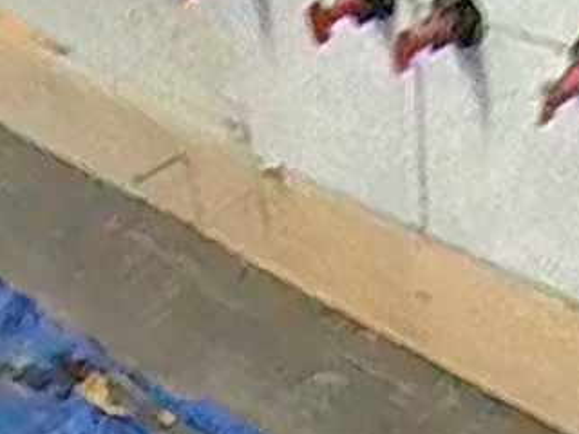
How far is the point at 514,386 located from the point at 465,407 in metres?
0.09

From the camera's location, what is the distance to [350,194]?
2.582 ft

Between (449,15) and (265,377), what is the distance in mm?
502

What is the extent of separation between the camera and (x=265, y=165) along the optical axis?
2.739 feet

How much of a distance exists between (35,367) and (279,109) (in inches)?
22.88

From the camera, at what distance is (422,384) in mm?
875

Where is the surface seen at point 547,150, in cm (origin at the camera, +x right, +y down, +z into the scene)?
(13.5, -3.4, 64.1)

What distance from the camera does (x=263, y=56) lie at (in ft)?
2.57

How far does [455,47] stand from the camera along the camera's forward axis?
649mm

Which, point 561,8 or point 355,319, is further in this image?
point 355,319

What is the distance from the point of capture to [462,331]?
774 millimetres

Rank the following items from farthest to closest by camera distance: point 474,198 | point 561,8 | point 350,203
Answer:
1. point 350,203
2. point 474,198
3. point 561,8

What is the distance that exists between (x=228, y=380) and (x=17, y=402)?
278 mm

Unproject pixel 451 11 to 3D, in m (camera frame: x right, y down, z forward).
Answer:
(0.084, -0.106, 0.636)

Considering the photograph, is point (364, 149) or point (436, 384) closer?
point (364, 149)

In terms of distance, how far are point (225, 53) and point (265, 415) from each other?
398 mm

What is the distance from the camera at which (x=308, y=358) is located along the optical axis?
3.301ft

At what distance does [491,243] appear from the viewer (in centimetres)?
71.0

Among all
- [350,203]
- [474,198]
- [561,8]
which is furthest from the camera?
[350,203]

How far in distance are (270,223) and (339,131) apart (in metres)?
0.13

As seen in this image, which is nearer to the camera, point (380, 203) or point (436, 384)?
point (380, 203)

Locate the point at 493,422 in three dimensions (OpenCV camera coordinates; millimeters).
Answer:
(141, 142, 832)

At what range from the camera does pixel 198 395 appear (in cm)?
113.4
